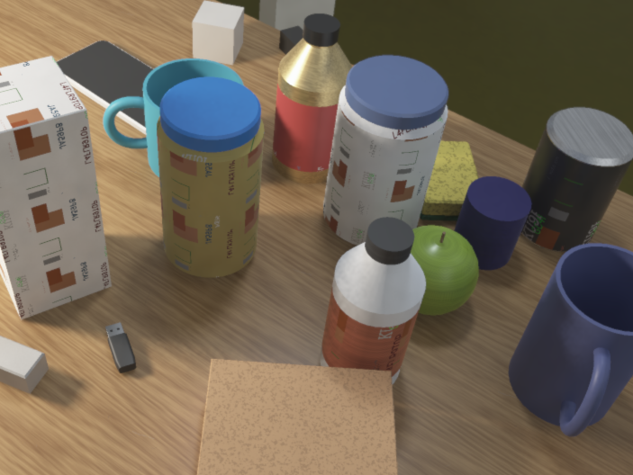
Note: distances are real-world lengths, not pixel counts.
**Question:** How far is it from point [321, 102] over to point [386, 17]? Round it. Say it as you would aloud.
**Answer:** One hundred ninety-one centimetres

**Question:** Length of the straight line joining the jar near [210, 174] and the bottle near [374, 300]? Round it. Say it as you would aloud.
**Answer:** Fifteen centimetres

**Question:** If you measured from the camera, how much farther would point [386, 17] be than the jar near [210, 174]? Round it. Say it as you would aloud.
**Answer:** One hundred ninety-two centimetres

